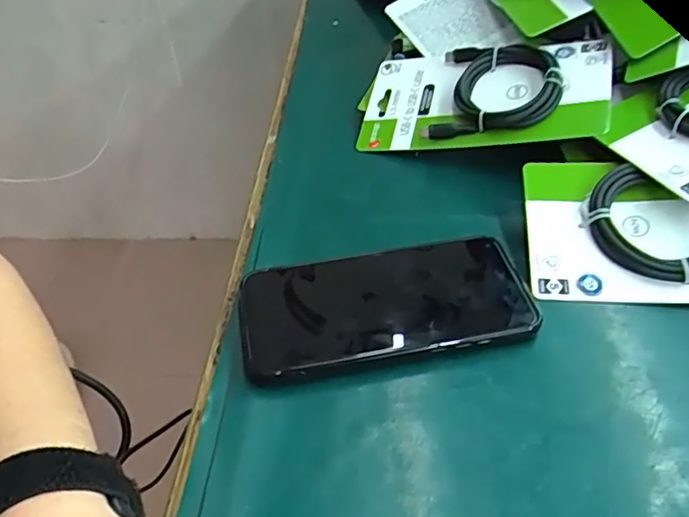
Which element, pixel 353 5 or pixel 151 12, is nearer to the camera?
pixel 353 5

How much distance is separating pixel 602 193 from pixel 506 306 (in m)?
0.108

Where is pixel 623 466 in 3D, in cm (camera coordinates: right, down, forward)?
(12.5, 9.4, 27.0)

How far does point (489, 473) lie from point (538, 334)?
8.6 cm

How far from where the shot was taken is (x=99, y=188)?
1402mm

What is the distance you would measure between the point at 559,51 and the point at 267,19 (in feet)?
2.417

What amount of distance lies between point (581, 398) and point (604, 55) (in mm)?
275

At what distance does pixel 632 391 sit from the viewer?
0.297 metres

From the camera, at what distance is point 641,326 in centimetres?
32.9

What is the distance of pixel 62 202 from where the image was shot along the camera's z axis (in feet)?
4.679

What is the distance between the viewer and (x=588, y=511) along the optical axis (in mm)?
256

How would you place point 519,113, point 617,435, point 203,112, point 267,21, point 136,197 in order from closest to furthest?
point 617,435
point 519,113
point 267,21
point 203,112
point 136,197

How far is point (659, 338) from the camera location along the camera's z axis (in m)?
0.321

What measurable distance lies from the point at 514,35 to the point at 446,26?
78 mm

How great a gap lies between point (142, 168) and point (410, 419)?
1234mm

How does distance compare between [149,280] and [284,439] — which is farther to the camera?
[149,280]

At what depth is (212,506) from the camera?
267mm

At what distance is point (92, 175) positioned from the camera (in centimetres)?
138.2

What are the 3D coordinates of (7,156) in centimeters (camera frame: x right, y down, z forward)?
(-75.5, -22.7, 134.2)

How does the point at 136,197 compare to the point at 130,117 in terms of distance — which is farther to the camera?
the point at 136,197

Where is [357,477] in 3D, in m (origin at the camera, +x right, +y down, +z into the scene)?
(0.006, 0.100, 0.273)

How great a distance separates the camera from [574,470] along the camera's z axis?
0.269m

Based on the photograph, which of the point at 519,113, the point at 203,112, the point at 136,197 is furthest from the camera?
the point at 136,197
